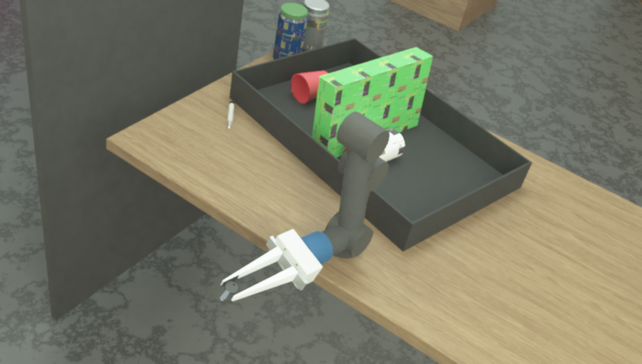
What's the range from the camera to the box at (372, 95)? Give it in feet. Roughly 5.2 ft
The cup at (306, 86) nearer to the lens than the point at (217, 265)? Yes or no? Yes
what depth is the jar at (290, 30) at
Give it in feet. Roughly 5.9 ft
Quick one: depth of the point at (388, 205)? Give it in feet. Roughly 4.6 ft
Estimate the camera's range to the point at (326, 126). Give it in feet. Roughly 5.0 ft
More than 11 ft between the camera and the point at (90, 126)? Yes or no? No
